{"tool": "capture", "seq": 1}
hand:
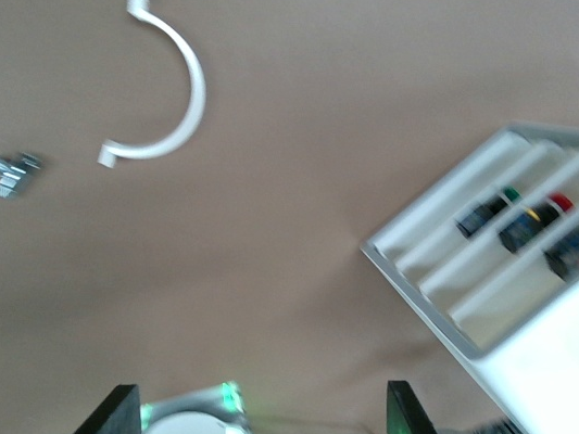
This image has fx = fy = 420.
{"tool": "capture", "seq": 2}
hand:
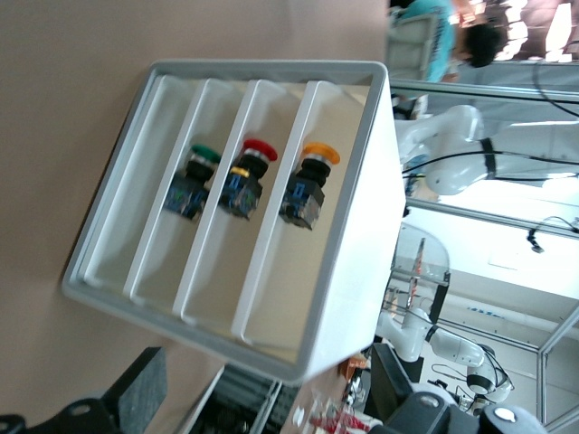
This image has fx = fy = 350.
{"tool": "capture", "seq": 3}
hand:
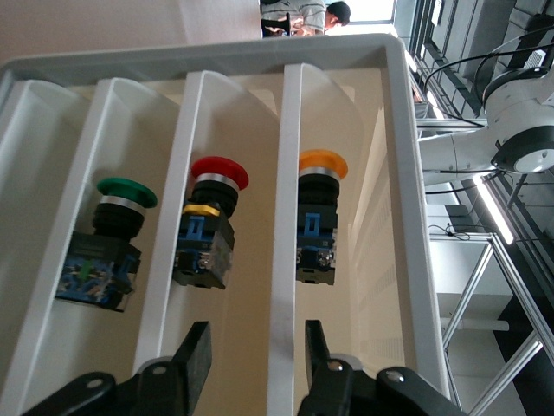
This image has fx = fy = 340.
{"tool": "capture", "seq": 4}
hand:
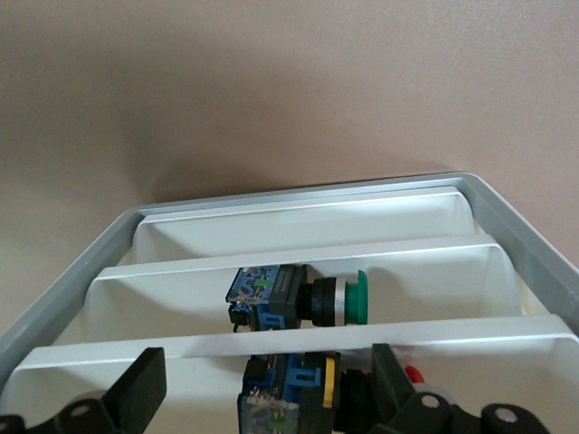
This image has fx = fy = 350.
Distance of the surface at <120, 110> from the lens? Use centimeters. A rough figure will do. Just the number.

27

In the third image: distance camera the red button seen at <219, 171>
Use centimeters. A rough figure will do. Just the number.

22

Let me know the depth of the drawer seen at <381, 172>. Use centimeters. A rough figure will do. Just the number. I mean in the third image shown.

20

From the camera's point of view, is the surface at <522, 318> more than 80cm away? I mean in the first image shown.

no

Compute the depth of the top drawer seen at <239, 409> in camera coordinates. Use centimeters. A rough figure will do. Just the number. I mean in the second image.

71

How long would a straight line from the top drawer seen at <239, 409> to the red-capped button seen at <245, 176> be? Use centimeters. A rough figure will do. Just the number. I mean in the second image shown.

57

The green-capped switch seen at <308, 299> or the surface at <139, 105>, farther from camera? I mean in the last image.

surface at <139, 105>

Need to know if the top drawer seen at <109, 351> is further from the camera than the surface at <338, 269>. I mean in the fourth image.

no

